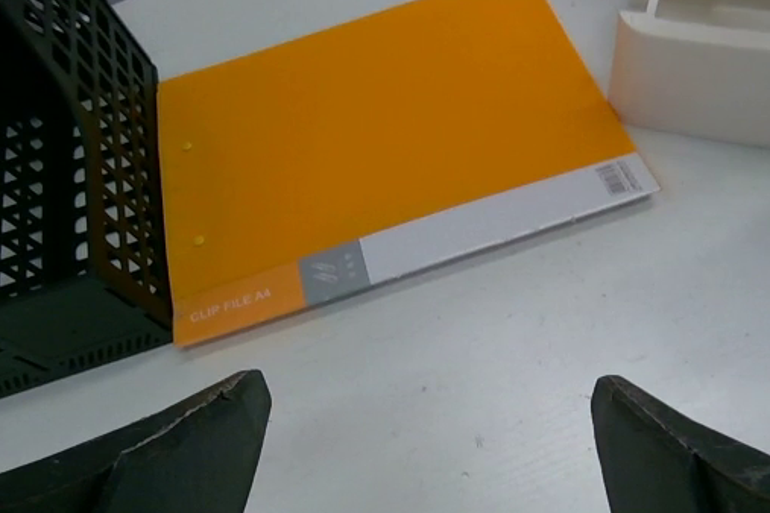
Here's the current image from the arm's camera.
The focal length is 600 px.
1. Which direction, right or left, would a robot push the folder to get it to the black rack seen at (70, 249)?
left
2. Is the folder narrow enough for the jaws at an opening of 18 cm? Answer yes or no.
no
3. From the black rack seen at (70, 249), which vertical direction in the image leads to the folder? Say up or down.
up
